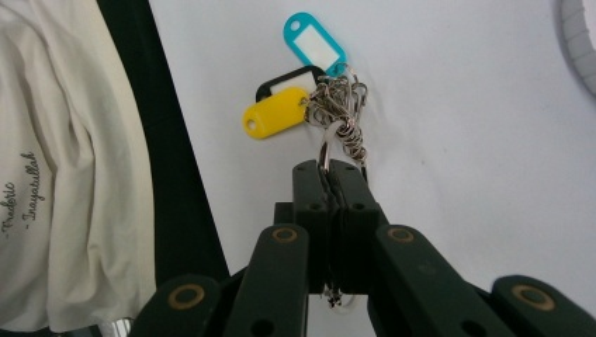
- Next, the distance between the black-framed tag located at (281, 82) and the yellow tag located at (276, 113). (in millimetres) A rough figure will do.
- 21 mm.
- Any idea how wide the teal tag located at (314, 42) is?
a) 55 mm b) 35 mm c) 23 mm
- c
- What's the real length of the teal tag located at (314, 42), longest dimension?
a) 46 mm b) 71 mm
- a
